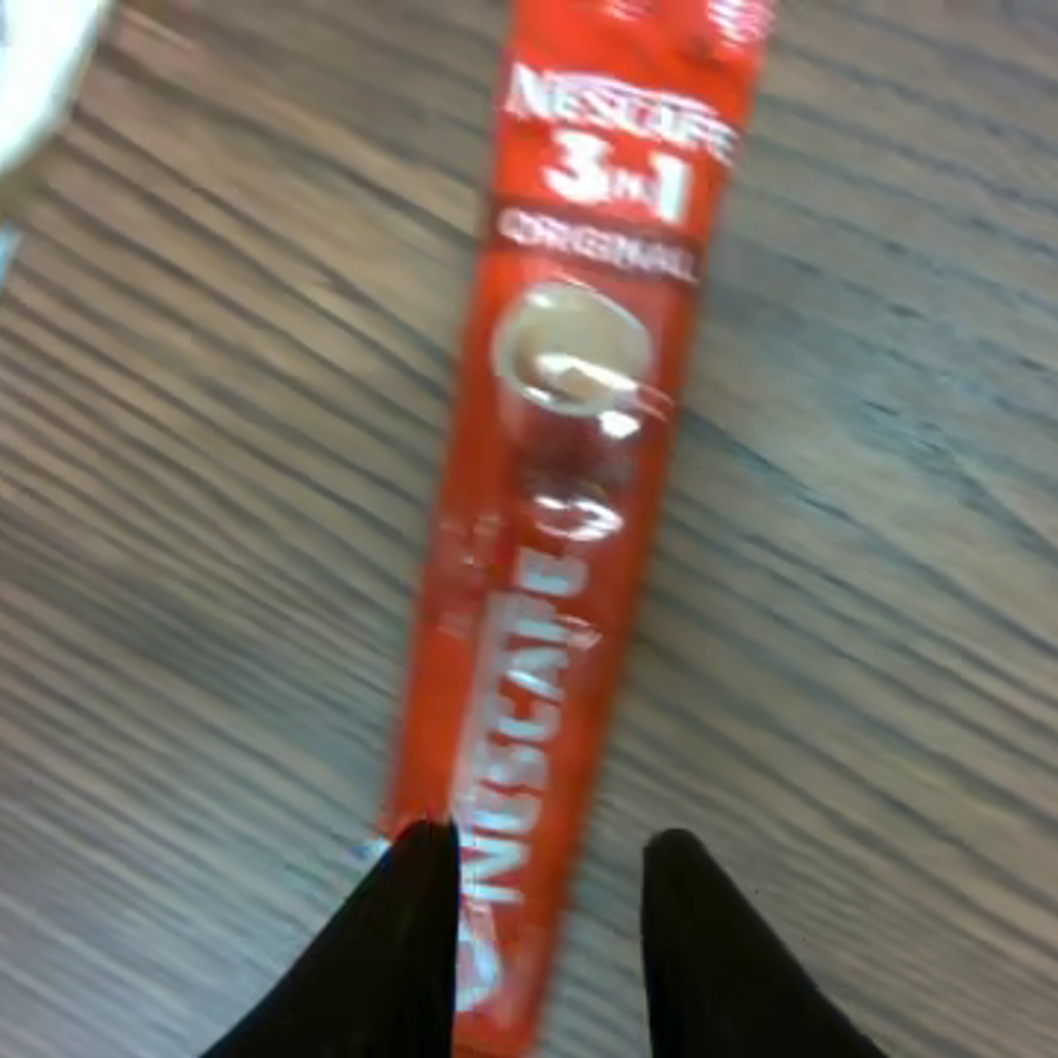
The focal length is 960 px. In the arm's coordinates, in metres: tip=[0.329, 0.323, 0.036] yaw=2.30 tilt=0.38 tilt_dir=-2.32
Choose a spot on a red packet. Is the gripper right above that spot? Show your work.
Red packet: pixel (630, 72)
Spot straight below the gripper: (568, 773)
Offset right in the picture ≈ 0.008 m
Offset up in the picture ≈ 0.092 m
Picture right, in the arm's axes = (cos(yaw), sin(yaw)) = (cos(2.30), sin(2.30)) = (-0.666, 0.746)
Picture up, in the arm's axes = (-sin(yaw), cos(yaw)) = (-0.746, -0.666)
Move = offset right * picture right + offset up * picture up = 0.008 * (-0.666, 0.746) + 0.092 * (-0.746, -0.666) = (-0.074, -0.055) m
Target = tip + move = (0.329, 0.323) + (-0.074, -0.055) = (0.255, 0.268) m
Distance to move = sqrt((-0.074)^2 + (-0.055)^2) = 0.092 m
Lined up (within 0.02 m)? 0.092 >= 0.02, so no
